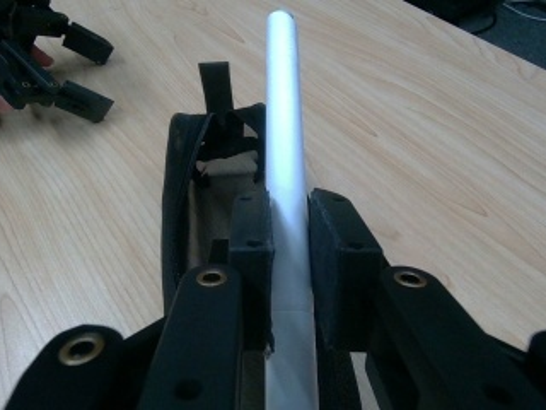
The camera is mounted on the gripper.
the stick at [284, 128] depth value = 5.3 inches.
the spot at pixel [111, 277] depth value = 8.9 inches.
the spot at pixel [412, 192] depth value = 10.7 inches.
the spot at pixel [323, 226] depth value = 3.5 inches.
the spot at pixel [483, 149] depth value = 11.8 inches.
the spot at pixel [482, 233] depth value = 10.0 inches.
